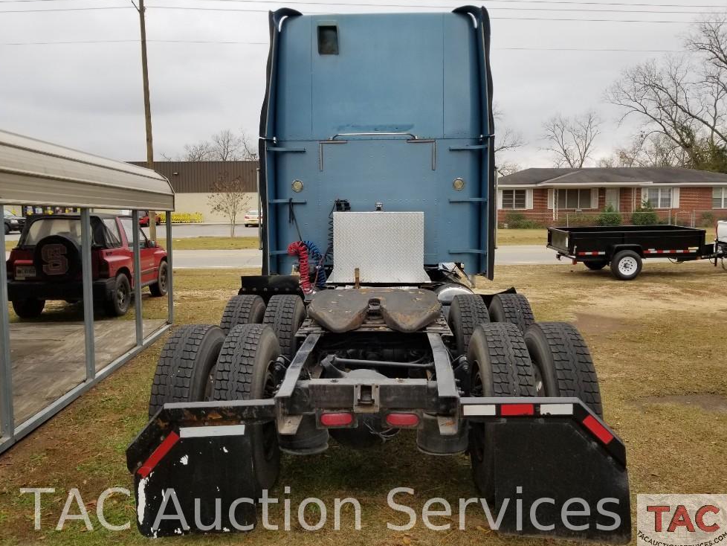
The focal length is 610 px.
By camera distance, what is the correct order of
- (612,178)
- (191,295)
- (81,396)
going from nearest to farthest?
(81,396), (191,295), (612,178)

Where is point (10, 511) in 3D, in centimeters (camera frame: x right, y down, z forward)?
(-216, 146, 375)

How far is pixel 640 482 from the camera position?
13.0 ft

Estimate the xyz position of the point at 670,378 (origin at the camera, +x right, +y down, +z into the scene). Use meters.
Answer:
(3.20, 1.10, 6.37)

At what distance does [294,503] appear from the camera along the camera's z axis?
371cm

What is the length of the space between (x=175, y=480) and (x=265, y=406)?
0.63m

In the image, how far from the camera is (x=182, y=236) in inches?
1368

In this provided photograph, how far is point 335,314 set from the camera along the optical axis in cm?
439

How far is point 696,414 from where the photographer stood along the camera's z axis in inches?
207

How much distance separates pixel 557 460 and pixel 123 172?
5948 mm

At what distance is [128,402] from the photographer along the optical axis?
19.2 feet

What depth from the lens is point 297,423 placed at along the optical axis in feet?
10.5

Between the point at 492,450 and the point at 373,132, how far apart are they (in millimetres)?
3930

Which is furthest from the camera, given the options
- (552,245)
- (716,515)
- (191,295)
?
(552,245)

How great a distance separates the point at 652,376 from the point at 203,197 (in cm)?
4970

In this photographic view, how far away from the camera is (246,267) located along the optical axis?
1833 cm

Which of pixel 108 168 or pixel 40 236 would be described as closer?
pixel 108 168

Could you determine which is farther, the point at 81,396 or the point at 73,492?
the point at 81,396

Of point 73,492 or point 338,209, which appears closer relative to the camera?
point 73,492

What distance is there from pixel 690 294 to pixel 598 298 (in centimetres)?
198

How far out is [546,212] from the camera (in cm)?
3731

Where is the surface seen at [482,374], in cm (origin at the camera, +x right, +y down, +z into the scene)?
(68, 58, 353)

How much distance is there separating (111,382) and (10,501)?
8.87 feet
